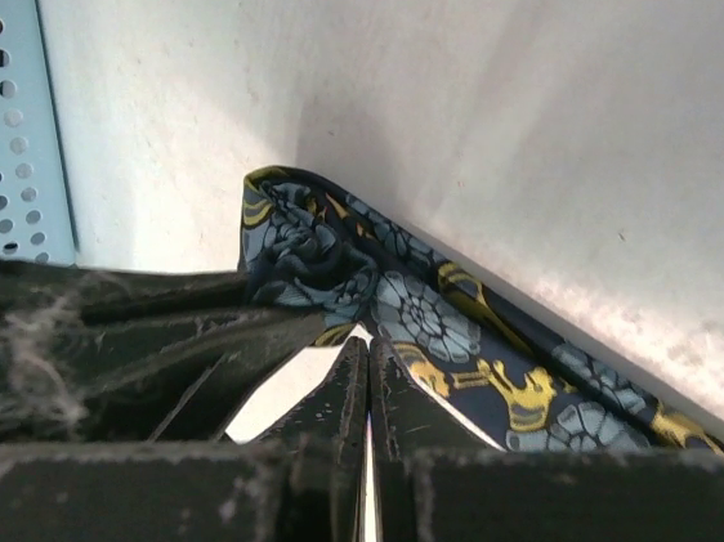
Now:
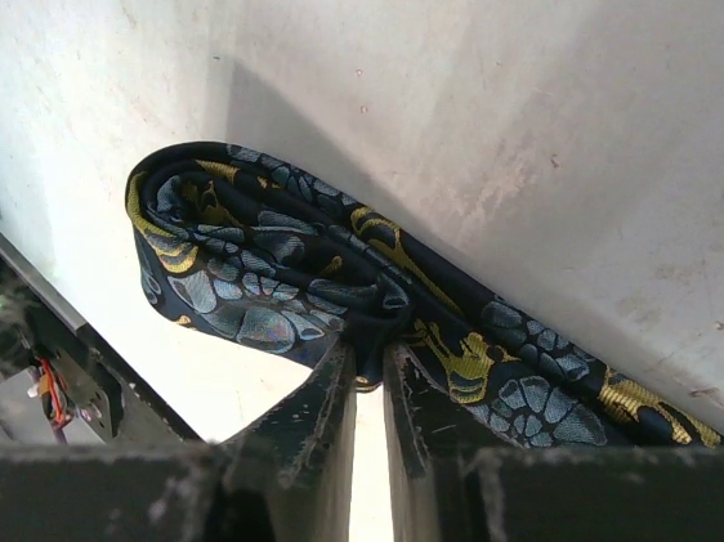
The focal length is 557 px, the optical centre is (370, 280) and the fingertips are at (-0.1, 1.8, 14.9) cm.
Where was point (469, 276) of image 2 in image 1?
[541, 323]
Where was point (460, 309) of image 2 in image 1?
[531, 350]
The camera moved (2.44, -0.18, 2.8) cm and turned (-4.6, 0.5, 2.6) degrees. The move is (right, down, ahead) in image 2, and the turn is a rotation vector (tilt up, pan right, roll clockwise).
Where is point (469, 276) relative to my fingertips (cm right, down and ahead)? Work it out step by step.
Match in image 1: (541, 323)
Lens distortion: small
Without the rotation = (541, 323) rotated by (4.6, -0.5, -2.6) degrees = (536, 271)
Shift in x = 536 − 469 = 67 px
Pixels from centre = 536 − 370 = 166 px
Depth = (focal length × move right − pixels from centre × move ahead) / shift = (557 × 2.44 − 166 × 2.8) / 67 = (1359.08 − 464.8) / 67 = 894.28 / 67 = 13.3 cm
Right of the camera = (x − centre x) × depth / focal length = (469 − 370) × 13.3 / 557 = 2.4 cm
Down from the camera = (y − centre y) × depth / focal length = (276 − 280) × 13.3 / 557 = -0.1 cm
From the fingertips = (right, down, depth) − fingertips = (2.4, -0.1, 13.3) − (-0.1, 1.8, 14.9) = (2.5, -1.9, -1.6) cm
Would closing now pinch that exact spot? no
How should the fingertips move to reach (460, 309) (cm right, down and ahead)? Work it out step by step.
Match in image 1: (531, 350)
Lens distortion: small
Without the rotation = (531, 350) rotated by (4.6, -0.5, -2.6) degrees = (527, 298)
Shift in x = 527 − 460 = 67 px
Pixels from centre = 527 − 370 = 157 px
Depth = (focal length × move right − pixels from centre × move ahead) / shift = (557 × 2.44 − 157 × 2.8) / 67 = (1359.08 − 439.6) / 67 = 919.48 / 67 = 13.7 cm
Right of the camera = (x − centre x) × depth / focal length = (460 − 370) × 13.7 / 557 = 2.2 cm
Down from the camera = (y − centre y) × depth / focal length = (309 − 280) × 13.7 / 557 = 0.7 cm
From the fingertips = (right, down, depth) − fingertips = (2.2, 0.7, 13.7) − (-0.1, 1.8, 14.9) = (2.3, -1.1, -1.2) cm
Would closing now pinch that exact spot? maybe
